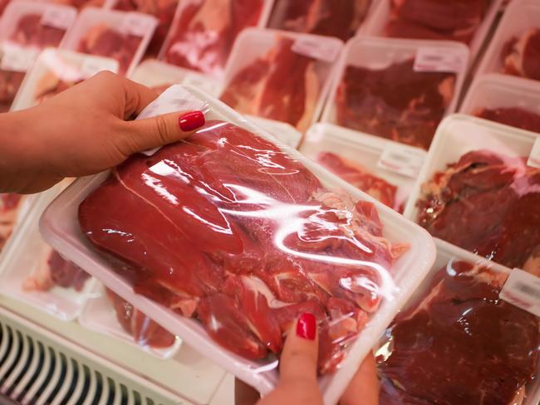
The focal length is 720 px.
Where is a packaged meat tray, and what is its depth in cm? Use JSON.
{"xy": [397, 88], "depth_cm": 83.4}
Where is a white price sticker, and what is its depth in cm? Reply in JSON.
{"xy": [439, 60], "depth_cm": 81.7}
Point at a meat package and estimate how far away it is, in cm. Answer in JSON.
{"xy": [244, 245], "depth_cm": 56.2}
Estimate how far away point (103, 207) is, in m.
0.581
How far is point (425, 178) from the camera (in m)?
0.724
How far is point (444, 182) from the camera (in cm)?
71.8
